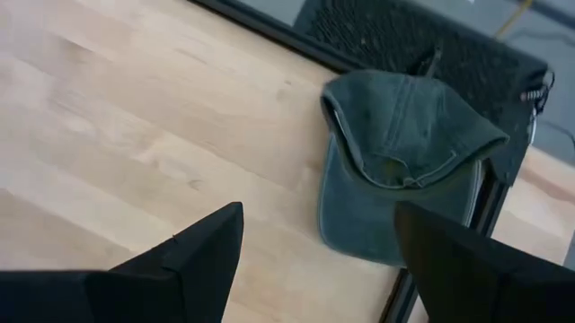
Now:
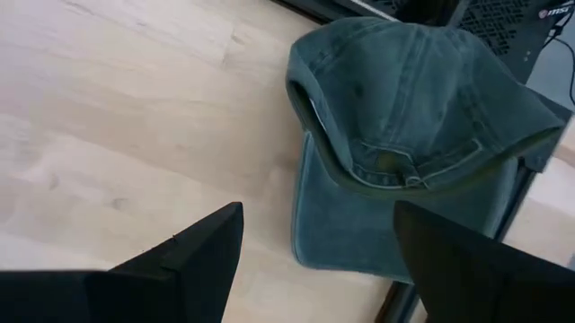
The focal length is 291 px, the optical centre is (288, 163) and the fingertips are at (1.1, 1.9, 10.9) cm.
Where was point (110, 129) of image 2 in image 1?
[198, 131]
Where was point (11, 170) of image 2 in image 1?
[130, 153]
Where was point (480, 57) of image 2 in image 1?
[449, 96]
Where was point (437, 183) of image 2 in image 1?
[426, 183]
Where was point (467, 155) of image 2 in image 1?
[446, 161]
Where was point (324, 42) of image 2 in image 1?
[345, 83]
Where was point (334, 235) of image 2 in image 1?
[350, 222]
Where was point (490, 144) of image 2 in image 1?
[461, 151]
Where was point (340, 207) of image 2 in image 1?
[354, 198]
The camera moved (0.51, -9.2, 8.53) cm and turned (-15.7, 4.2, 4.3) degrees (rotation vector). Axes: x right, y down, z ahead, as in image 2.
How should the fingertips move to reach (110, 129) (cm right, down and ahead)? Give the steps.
Match in image 1: (198, 131)
Lens distortion: small
Without the rotation = (198, 131) rotated by (15.7, -4.2, -4.3) degrees = (161, 52)
Disparity in y = 52 - 129 = -77 px
Pixels from centre = 52 - 163 = -111 px
Depth = (focal length * move down - pixels from centre * move ahead) / disparity = (291 * (-9.2) - (-111) * 8.53) / (-77) = (-2677.2 - (-946.83)) / (-77) = -1730.37 / (-77) = 22.5 cm
Right of the camera = (x - centre x) * depth / focal length = (110 - 288) * 22.5 / 291 = -13.8 cm
Down from the camera = (y - centre y) * depth / focal length = (129 - 163) * 22.5 / 291 = -2.6 cm
Offset = (right, down, depth) - fingertips = (-13.8, -2.6, 22.5) - (1.1, 1.9, 10.9) = (-14.9, -4.5, 11.6) cm
If I closed now, would that point be between the fingertips? no
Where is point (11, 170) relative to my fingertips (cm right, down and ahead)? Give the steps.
Match in image 1: (130, 153)
Lens distortion: small
Without the rotation = (130, 153) rotated by (15.7, -4.2, -4.3) degrees = (90, 82)
Disparity in y = 82 - 170 = -88 px
Pixels from centre = 82 - 163 = -81 px
Depth = (focal length * move down - pixels from centre * move ahead) / disparity = (291 * (-9.2) - (-81) * 8.53) / (-88) = (-2677.2 - (-690.93)) / (-88) = -1986.27 / (-88) = 22.6 cm
Right of the camera ≈ -21.8 cm
Down from the camera ≈ 0.6 cm
Offset = (right, down, depth) - fingertips = (-21.8, 0.6, 22.6) - (1.1, 1.9, 10.9) = (-22.9, -1.3, 11.7) cm
If I closed now, would that point be between the fingertips? no
